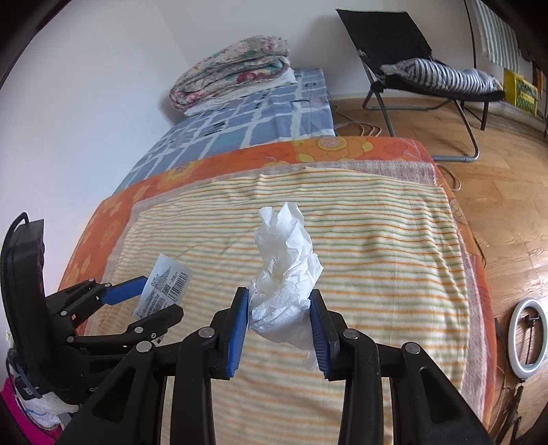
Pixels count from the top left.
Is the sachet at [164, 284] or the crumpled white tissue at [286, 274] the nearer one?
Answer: the crumpled white tissue
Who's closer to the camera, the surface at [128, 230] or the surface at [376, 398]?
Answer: the surface at [376, 398]
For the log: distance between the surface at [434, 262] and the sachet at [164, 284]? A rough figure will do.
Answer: roughly 29 cm
